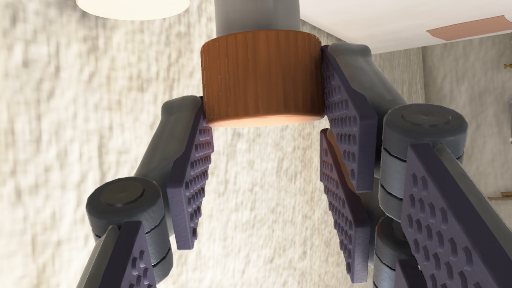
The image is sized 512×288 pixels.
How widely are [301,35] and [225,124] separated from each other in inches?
1.25

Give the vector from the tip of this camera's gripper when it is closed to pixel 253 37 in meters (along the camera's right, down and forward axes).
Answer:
(-0.004, -0.028, -0.009)

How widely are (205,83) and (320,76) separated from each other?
3.1 cm

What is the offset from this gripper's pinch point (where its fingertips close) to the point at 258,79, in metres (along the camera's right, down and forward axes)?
(-0.002, -0.017, -0.010)

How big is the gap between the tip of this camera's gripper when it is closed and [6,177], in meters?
0.449

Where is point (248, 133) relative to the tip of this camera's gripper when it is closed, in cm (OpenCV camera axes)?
(-1.7, -2.1, 79.4)

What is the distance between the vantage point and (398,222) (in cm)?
10.3

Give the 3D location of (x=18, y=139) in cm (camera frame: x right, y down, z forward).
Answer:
(-25.0, -0.5, 51.1)

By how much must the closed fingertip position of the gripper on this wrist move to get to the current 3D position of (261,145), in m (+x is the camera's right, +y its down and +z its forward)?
(0.008, 0.002, 0.835)

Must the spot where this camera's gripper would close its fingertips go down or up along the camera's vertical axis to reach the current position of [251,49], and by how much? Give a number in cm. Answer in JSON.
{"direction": "up", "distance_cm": 2.5}

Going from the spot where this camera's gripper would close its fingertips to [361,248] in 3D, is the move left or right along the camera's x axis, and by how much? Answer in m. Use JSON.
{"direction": "right", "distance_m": 0.021}

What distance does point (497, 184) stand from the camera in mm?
2332

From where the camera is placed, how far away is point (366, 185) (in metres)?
0.101

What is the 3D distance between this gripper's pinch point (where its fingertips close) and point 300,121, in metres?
0.017

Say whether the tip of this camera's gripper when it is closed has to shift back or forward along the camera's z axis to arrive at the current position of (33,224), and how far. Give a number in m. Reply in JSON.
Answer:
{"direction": "forward", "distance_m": 0.389}

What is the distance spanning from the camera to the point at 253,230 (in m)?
0.917

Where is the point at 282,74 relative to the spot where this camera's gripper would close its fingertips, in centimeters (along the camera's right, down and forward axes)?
(0.4, -1.9, -0.9)

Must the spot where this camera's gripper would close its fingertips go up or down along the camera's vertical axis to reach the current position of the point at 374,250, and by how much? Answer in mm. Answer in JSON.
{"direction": "down", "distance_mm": 22}

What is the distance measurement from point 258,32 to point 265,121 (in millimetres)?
25

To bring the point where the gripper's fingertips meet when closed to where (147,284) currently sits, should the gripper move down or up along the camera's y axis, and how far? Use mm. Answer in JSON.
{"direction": "down", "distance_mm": 25}
